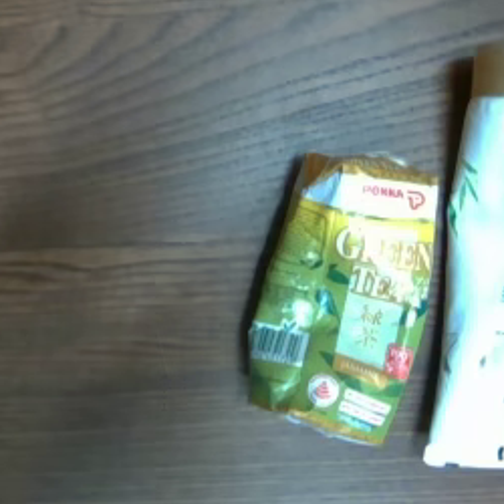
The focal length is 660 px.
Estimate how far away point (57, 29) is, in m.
0.363
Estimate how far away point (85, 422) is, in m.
0.351
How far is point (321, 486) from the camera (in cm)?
34.3
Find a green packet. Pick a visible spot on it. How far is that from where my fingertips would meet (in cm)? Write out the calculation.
Where the fingertips would meet: at (150, 395), depth ≈ 9.5 cm
Green packet: at (337, 329), depth ≈ 31.0 cm
Forward = object depth - fingertip depth = 31.0 - 9.5 = 21.5 cm
Right of the fingertips ≈ 8.6 cm
Down from the fingertips ≈ 4.5 cm
Straight-line distance = √(forward² + right² + down²) = √(21.5² + 8.6² + 4.5²) = 23.6 cm
